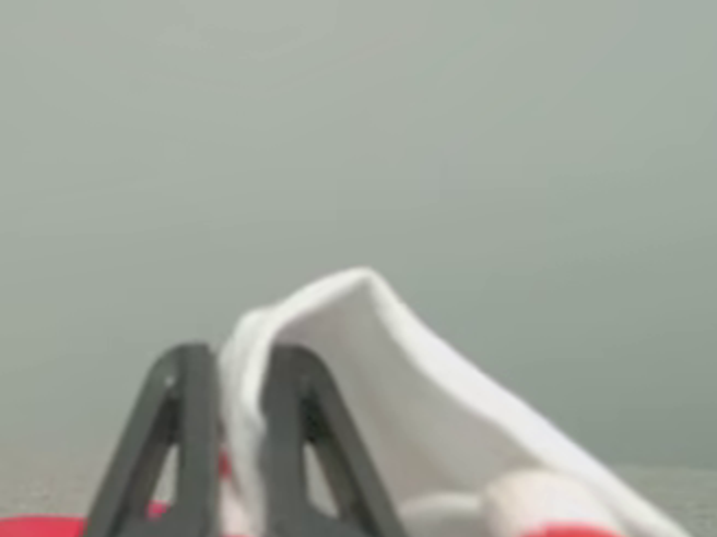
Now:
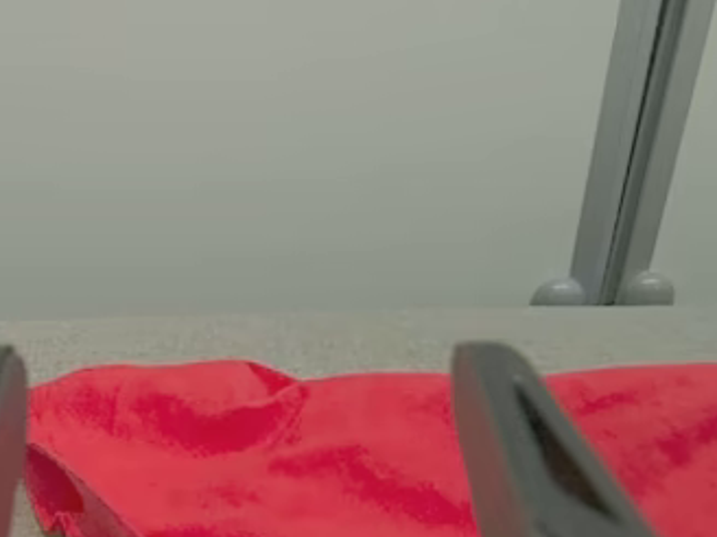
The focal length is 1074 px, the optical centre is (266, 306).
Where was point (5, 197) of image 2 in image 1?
[418, 289]
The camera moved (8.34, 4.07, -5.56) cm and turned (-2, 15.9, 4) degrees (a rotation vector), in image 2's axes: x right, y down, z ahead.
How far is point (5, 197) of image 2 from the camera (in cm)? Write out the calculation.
Same point in image 1: (418, 289)
Lens distortion: small
With the camera's turn undone = (418, 289) rotated by (2, -15.9, -4) degrees = (115, 251)
Parallax in x = 115 - 5 = 110 px
Pixels from centre = 115 - 266 = -151 px
Depth = (focal length * move right - pixels from centre * move ahead) / parallax = (1074 * 8.34 - (-151) * (-5.56)) / 110 = (8957.16 - 839.56) / 110 = 8117.6 / 110 = 73.8 cm
